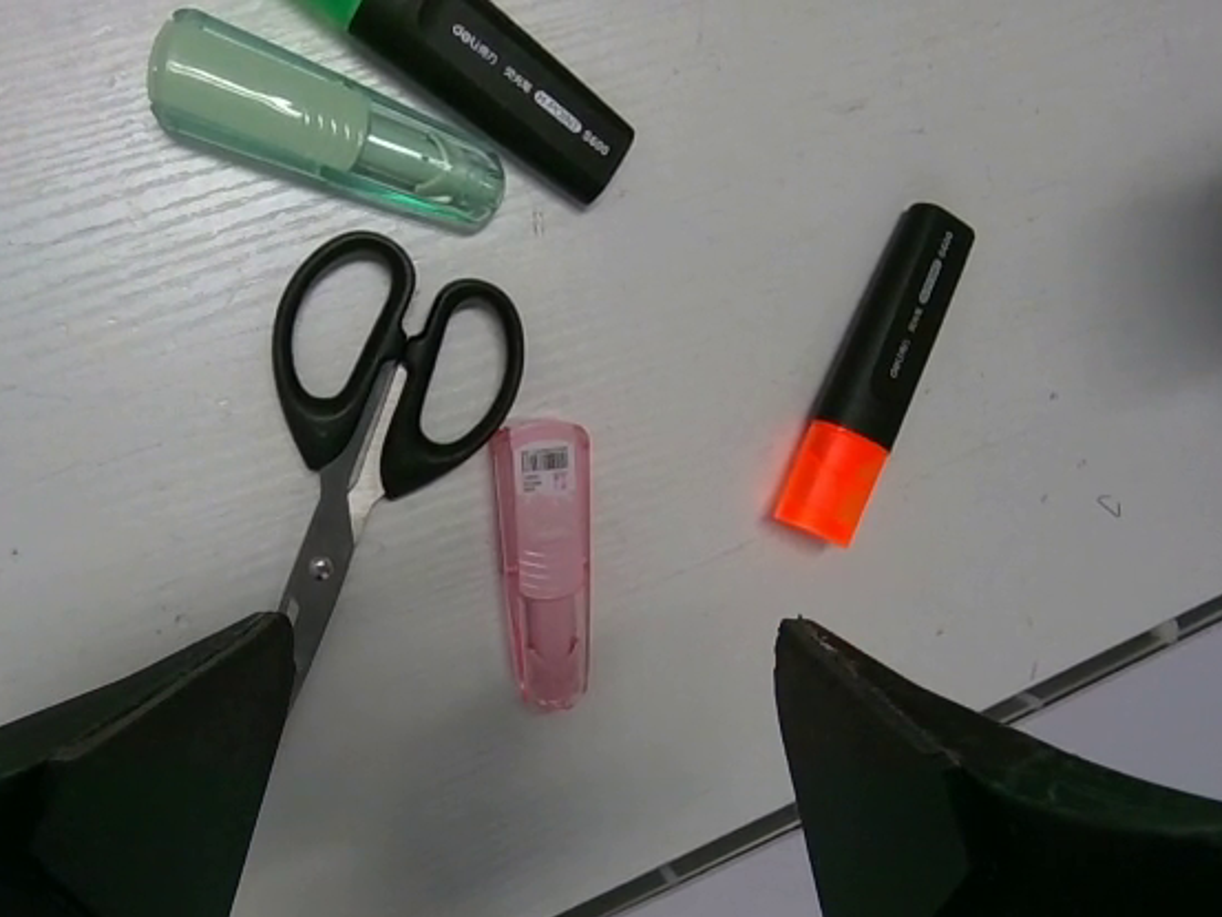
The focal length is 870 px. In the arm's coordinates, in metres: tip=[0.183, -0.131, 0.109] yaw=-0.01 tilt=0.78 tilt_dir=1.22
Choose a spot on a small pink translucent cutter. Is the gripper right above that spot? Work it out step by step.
Small pink translucent cutter: at (544, 564)
Spot straight below the gripper: (432, 545)
Error right in the picture ≈ 0.029 m
Error up in the picture ≈ -0.005 m
Picture right, in the arm's axes = (cos(yaw), sin(yaw)) = (cos(-0.01), sin(-0.01)) = (1.000, -0.010)
Picture up, in the arm's axes = (-sin(yaw), cos(yaw)) = (0.010, 1.000)
Move = error right × picture right + error up × picture up = 0.029 × (1.000, -0.010) + (-0.005) × (0.010, 1.000) = (0.029, -0.005) m
Goal = tip + move = (0.183, -0.131) + (0.029, -0.005) = (0.212, -0.136) m
Length of the move = √(0.029² + (-0.005)²) = 0.029 m
Lined up (within 0.02 m)? 0.029 ≥ 0.02, so no
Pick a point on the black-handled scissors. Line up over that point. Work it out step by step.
Black-handled scissors: at (367, 409)
Spot straight below the gripper: (432, 545)
Error right in the picture ≈ -0.017 m
Error up in the picture ≈ 0.038 m
Picture right, in the arm's axes = (cos(yaw), sin(yaw)) = (cos(-0.01), sin(-0.01)) = (1.000, -0.010)
Picture up, in the arm's axes = (-sin(yaw), cos(yaw)) = (0.010, 1.000)
Move = error right × picture right + error up × picture up = -0.017 × (1.000, -0.010) + 0.038 × (0.010, 1.000) = (-0.017, 0.038) m
Goal = tip + move = (0.183, -0.131) + (-0.017, 0.038) = (0.166, -0.093) m
Length of the move = √((-0.017)² + 0.038²) = 0.042 m
Lined up before moving (within 0.02 m)? 0.042 ≥ 0.02, so no
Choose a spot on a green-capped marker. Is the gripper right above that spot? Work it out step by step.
Green-capped marker: at (489, 78)
Spot straight below the gripper: (432, 545)
Error right in the picture ≈ 0.014 m
Error up in the picture ≈ 0.118 m
Picture right, in the arm's axes = (cos(yaw), sin(yaw)) = (cos(-0.01), sin(-0.01)) = (1.000, -0.010)
Picture up, in the arm's axes = (-sin(yaw), cos(yaw)) = (0.010, 1.000)
Move = error right × picture right + error up × picture up = 0.014 × (1.000, -0.010) + 0.118 × (0.010, 1.000) = (0.015, 0.118) m
Goal = tip + move = (0.183, -0.131) + (0.015, 0.118) = (0.198, -0.013) m
Length of the move = √(0.015² + 0.118²) = 0.119 m
Lined up (within 0.02 m)? 0.119 ≥ 0.02, so no
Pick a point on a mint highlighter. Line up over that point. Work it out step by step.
Mint highlighter: at (323, 122)
Spot straight below the gripper: (432, 545)
Error right in the picture ≈ -0.026 m
Error up in the picture ≈ 0.106 m
Picture right, in the arm's axes = (cos(yaw), sin(yaw)) = (cos(-0.01), sin(-0.01)) = (1.000, -0.010)
Picture up, in the arm's axes = (-sin(yaw), cos(yaw)) = (0.010, 1.000)
Move = error right × picture right + error up × picture up = -0.026 × (1.000, -0.010) + 0.106 × (0.010, 1.000) = (-0.025, 0.106) m
Goal = tip + move = (0.183, -0.131) + (-0.025, 0.106) = (0.158, -0.025) m
Length of the move = √((-0.025)² + 0.106²) = 0.109 m
Lined up before moving (within 0.02 m)? 0.109 ≥ 0.02, so no
